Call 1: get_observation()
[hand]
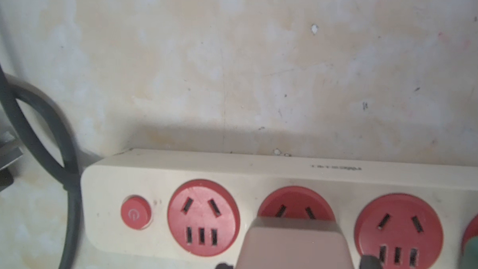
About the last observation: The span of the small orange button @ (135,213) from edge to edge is 15 mm.
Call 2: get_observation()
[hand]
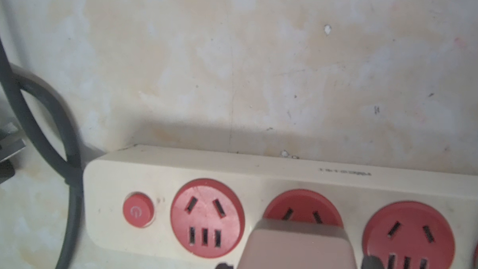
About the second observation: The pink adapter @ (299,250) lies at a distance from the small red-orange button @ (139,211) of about 72 mm.
